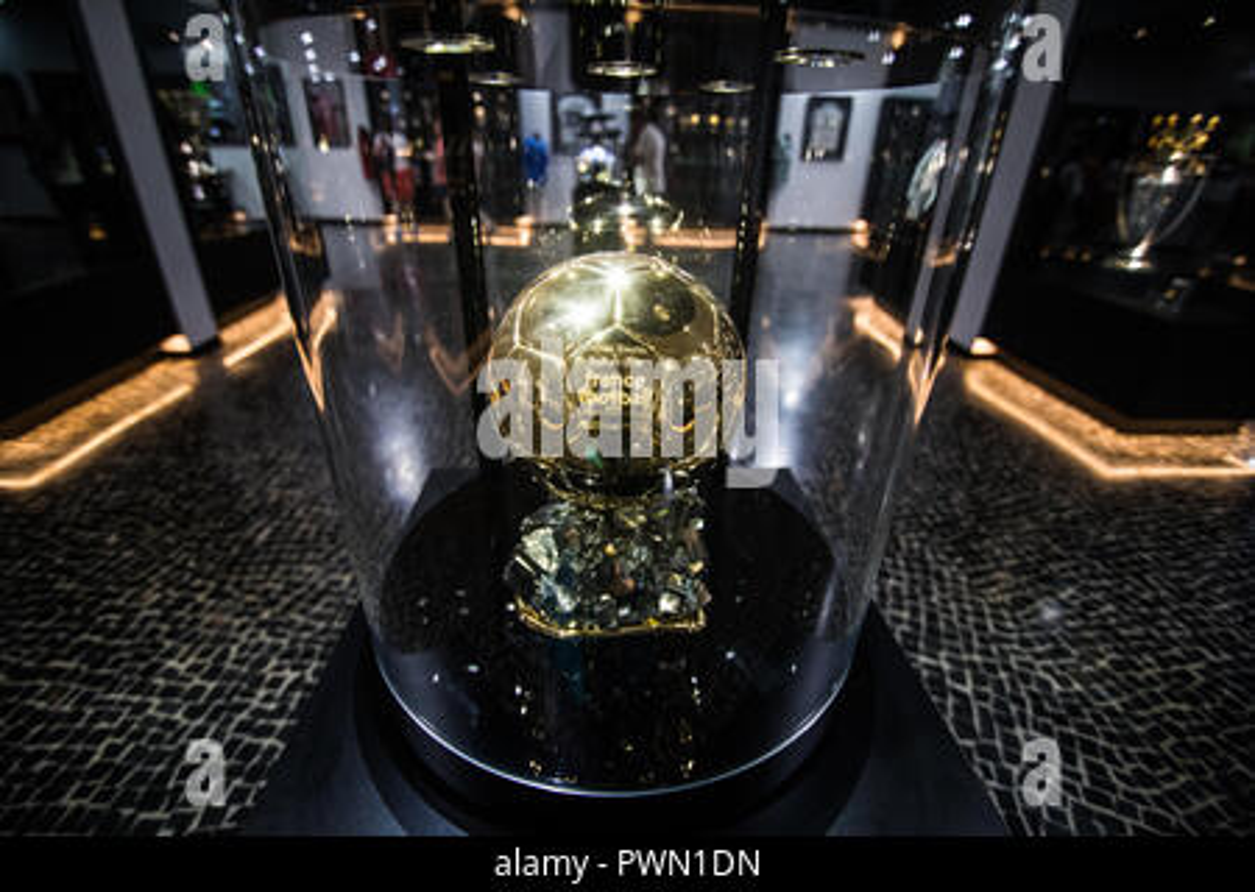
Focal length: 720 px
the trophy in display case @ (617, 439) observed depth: 0.513 metres
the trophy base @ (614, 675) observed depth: 0.612 metres
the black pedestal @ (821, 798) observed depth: 0.571 metres
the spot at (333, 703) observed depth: 0.646 metres
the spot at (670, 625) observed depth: 0.639 metres
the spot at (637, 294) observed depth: 0.505 metres
